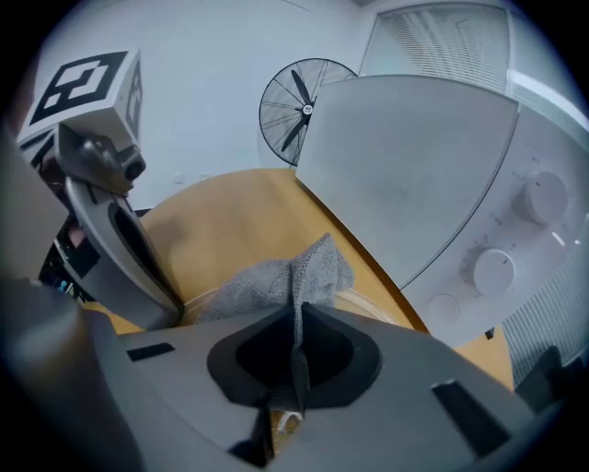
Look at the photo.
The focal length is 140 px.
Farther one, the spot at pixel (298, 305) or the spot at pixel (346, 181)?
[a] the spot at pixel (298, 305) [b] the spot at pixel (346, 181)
b
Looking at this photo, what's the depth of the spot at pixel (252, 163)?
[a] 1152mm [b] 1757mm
a
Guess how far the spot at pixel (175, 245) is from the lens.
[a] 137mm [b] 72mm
a
